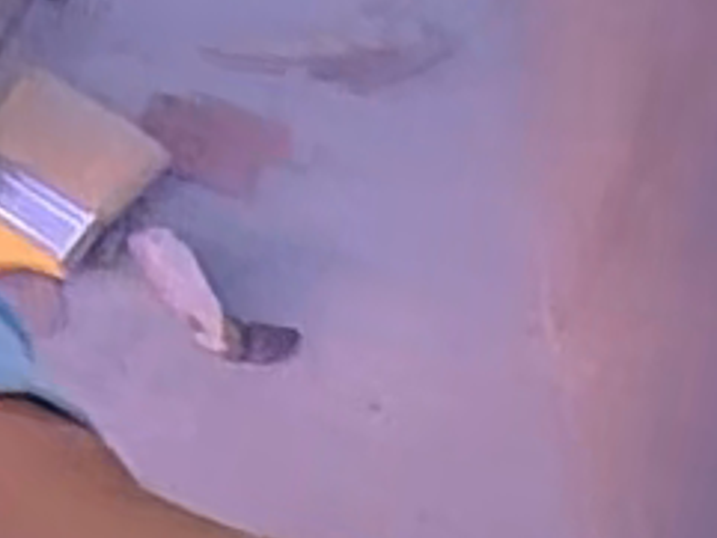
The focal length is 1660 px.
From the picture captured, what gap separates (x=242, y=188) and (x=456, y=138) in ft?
0.421

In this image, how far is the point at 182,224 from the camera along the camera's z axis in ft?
3.181

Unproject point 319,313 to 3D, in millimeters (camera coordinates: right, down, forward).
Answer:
(-23, 26, 968)

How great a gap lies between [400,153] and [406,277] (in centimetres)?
7.5

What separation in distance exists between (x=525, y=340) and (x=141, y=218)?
229 millimetres

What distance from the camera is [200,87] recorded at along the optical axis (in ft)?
3.319

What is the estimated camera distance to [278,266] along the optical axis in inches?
38.42

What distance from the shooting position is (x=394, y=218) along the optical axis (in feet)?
3.196

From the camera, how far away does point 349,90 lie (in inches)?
39.39

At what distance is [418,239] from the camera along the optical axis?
0.969m

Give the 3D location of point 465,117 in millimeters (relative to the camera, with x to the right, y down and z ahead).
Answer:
(62, -88, 977)

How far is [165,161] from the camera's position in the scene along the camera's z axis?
0.967m

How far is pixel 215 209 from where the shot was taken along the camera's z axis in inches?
38.38

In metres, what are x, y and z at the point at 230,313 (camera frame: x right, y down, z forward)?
(-0.074, 0.026, 0.956)

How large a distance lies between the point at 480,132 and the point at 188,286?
19.1 cm

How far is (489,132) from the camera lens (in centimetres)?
96.3

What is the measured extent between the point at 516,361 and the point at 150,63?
29.3 centimetres

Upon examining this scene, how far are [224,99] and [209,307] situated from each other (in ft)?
0.460
